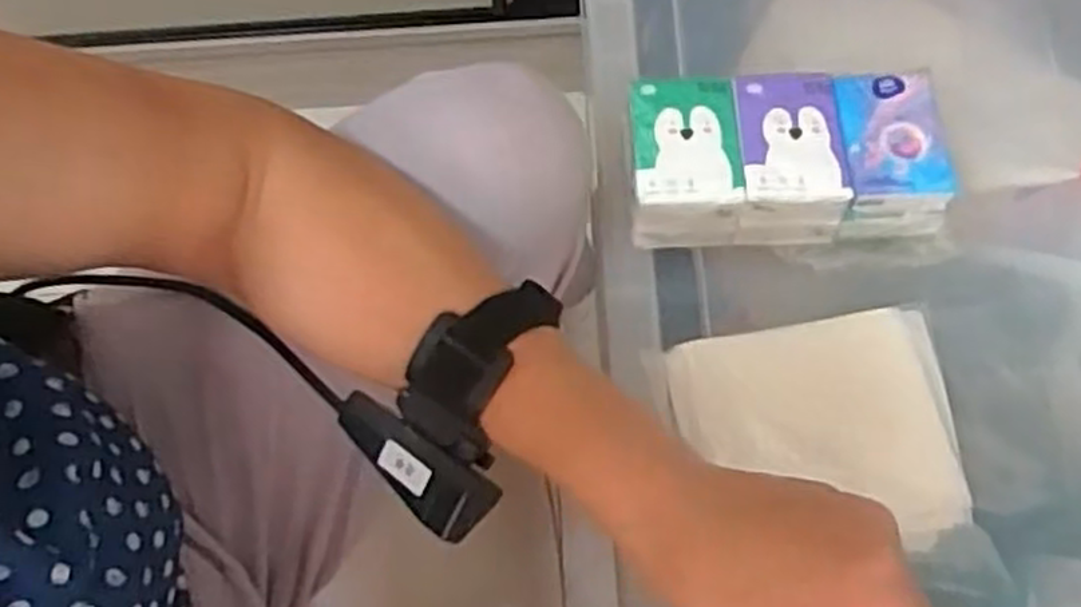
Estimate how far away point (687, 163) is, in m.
0.478
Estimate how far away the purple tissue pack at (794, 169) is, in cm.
49.5
